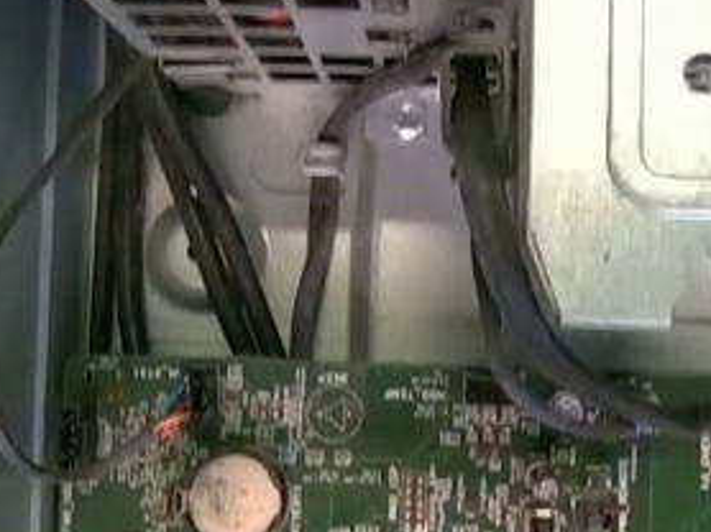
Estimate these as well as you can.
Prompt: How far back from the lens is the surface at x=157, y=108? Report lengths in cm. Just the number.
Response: 23.1

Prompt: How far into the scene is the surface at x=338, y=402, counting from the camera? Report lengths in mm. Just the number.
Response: 222

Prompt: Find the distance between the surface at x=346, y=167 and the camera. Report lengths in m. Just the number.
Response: 0.239

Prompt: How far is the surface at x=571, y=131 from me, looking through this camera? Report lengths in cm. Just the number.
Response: 14.0

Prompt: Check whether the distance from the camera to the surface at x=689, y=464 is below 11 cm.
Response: no

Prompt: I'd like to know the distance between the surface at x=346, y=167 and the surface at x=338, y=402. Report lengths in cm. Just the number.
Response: 5.5

